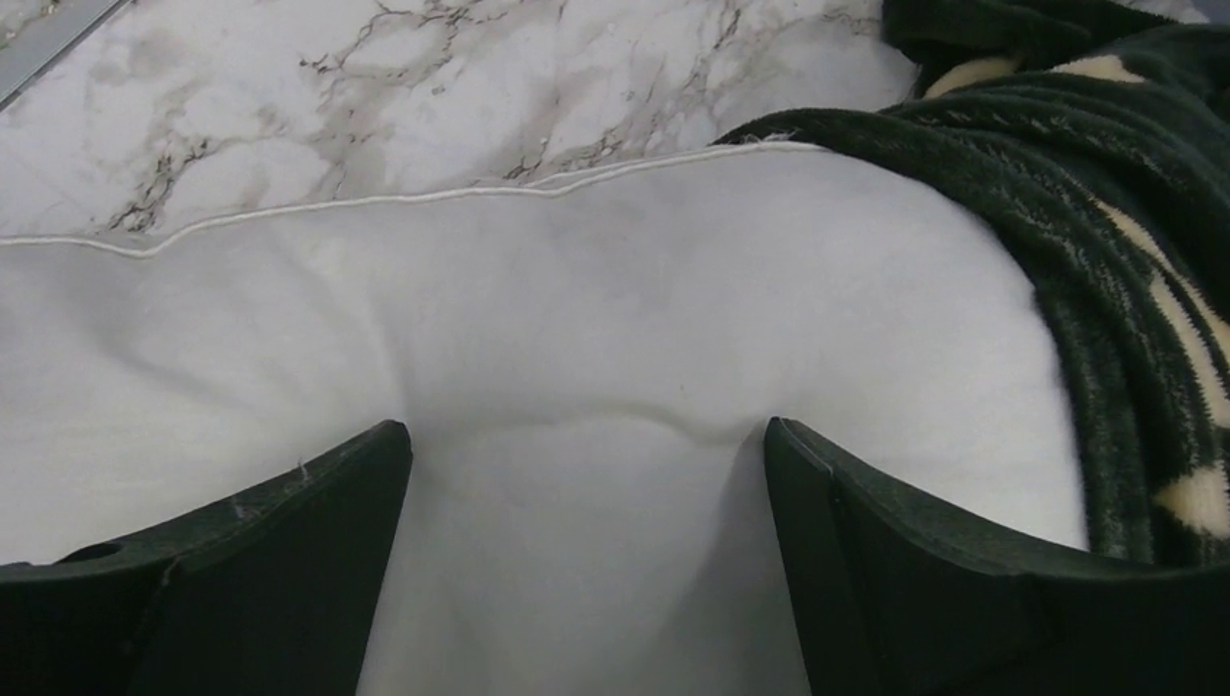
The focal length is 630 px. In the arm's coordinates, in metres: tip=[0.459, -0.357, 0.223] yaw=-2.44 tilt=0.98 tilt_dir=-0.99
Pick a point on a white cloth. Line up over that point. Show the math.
White cloth: pixel (588, 450)
Going straight down, the gripper lands at: (589, 433)
Error right in the image: about 0.000 m
Error up in the image: about -0.004 m
Image right, in the arm's axes = (cos(yaw), sin(yaw)) = (cos(-2.44), sin(-2.44)) = (-0.764, -0.645)
Image up, in the arm's axes = (-sin(yaw), cos(yaw)) = (0.645, -0.764)
Move = error right * image right + error up * image up = 0.000 * (-0.764, -0.645) + (-0.004) * (0.645, -0.764) = (-0.003, 0.003) m
Goal = tip + move = (0.459, -0.357) + (-0.003, 0.003) = (0.456, -0.354) m
Length of the move = sqrt((-0.003)^2 + 0.003^2) = 0.004 m
Lined up to begin with (within 0.02 m)? 0.004 < 0.02, so yes
